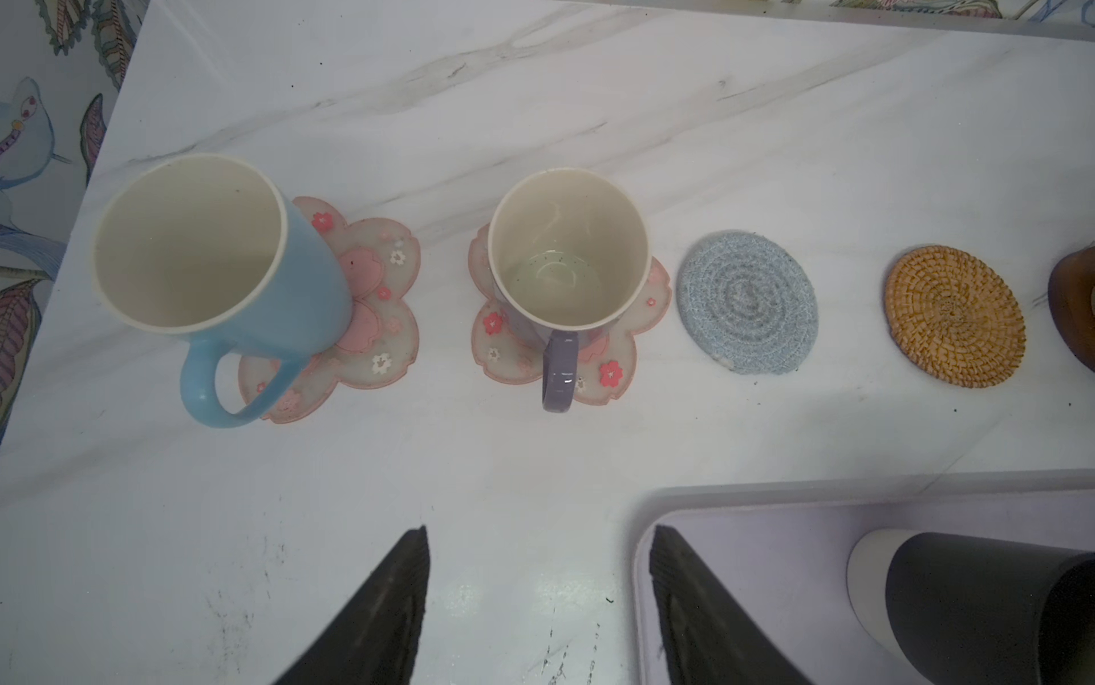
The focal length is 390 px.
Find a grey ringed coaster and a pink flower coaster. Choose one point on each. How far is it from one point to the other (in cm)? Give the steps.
Grey ringed coaster: at (746, 302), depth: about 29.0 cm
Pink flower coaster: at (378, 332), depth: about 27.2 cm
Offset across the image: about 27.1 cm
Depth offset = 29.0 - 27.2 = 1.8 cm
Distance = sqrt(offset across the image^2 + depth offset^2) = sqrt(27.1^2 + 1.8^2) = 27.2 cm
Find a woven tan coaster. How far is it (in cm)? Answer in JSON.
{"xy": [953, 317], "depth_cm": 29.7}
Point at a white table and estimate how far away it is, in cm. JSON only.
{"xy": [296, 504], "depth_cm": 24.4}
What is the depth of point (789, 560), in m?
0.250
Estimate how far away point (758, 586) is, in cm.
24.5
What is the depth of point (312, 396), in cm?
25.9
